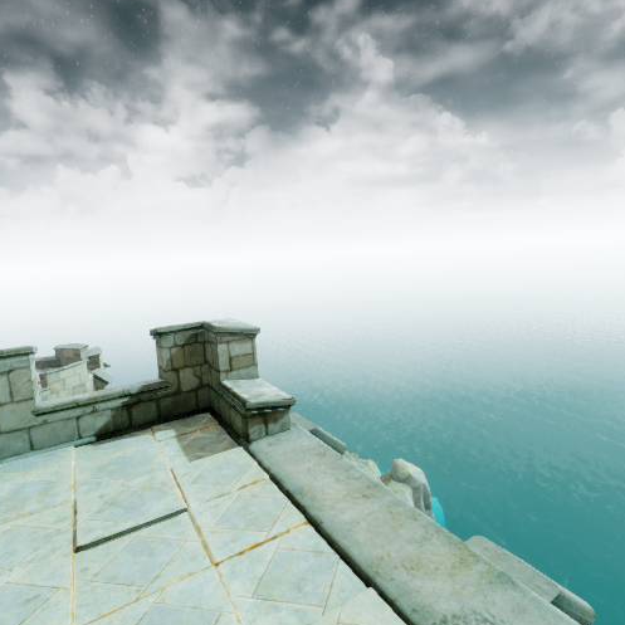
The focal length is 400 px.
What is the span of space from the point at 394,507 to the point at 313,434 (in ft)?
6.32

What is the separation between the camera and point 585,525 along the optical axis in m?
39.8

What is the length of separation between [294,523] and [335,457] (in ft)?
3.49

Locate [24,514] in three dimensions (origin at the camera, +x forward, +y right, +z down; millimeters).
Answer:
(4124, -2743, 1937)

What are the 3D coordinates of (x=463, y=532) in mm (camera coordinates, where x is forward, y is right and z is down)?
(39946, 14953, 21557)

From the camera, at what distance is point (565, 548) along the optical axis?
126ft

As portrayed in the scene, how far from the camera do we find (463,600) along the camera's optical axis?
2.66m

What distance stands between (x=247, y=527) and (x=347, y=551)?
960mm

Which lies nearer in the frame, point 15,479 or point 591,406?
point 15,479

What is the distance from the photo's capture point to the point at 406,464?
34.2 m

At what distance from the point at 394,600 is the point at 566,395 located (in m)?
90.7

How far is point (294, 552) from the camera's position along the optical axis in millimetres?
3321

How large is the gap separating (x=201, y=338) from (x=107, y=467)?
2.07 m

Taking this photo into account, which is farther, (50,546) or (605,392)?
(605,392)

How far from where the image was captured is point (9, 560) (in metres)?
3.53

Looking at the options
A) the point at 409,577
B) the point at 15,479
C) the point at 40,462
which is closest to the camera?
the point at 409,577

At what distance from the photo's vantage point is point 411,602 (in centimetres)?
268

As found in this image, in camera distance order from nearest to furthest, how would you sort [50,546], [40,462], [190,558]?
[190,558], [50,546], [40,462]

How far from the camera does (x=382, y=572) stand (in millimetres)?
2946

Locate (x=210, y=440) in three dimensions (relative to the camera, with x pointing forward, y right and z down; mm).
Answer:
(5429, -1305, 1670)

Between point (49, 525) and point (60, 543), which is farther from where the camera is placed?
point (49, 525)

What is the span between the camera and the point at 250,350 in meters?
6.09

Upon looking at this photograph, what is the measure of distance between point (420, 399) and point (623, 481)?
37006mm
